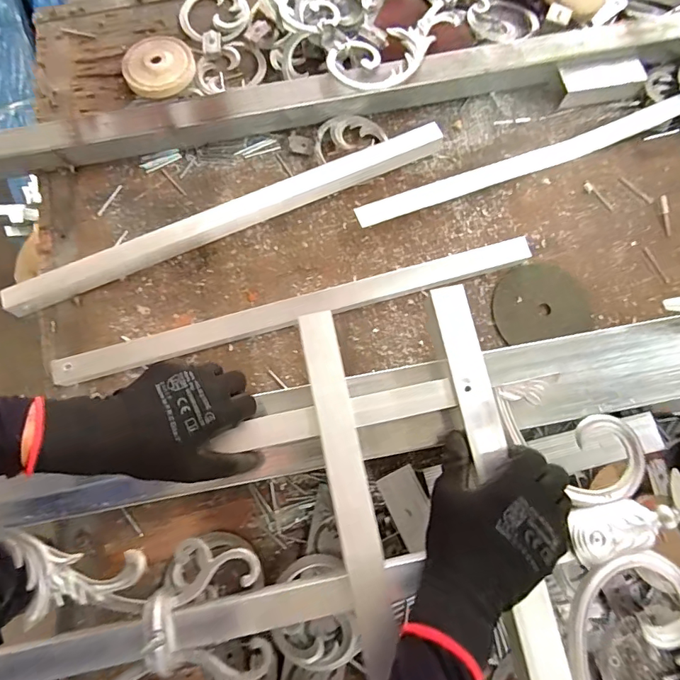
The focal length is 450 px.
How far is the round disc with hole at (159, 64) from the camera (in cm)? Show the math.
Opposite edges: (121, 67), (196, 67)
Real size ≈ 10.5 cm
Apparent size = 196 - 121 = 75 px
Depth = focal length · real size / apparent size = 450 · 10.5 / 75 = 63.0 cm
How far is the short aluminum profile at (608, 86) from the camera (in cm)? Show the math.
Opposite edges: (563, 88), (647, 75)
Real size ≈ 11.4 cm
Apparent size = √((647 - 563)² + (88 - 75)²) = 85 px
Depth = focal length · real size / apparent size = 450 · 11.4 / 85 = 60.4 cm
